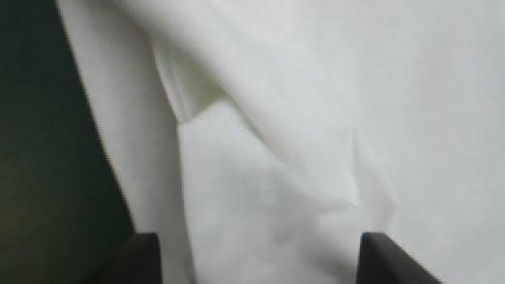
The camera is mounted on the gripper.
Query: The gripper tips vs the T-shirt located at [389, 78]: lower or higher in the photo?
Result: lower
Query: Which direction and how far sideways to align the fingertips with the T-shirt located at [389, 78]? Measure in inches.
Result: 1.8 inches to the right
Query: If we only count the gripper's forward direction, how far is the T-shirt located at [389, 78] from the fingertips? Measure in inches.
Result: approx. 2.6 inches
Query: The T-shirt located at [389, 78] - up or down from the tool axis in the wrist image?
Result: up
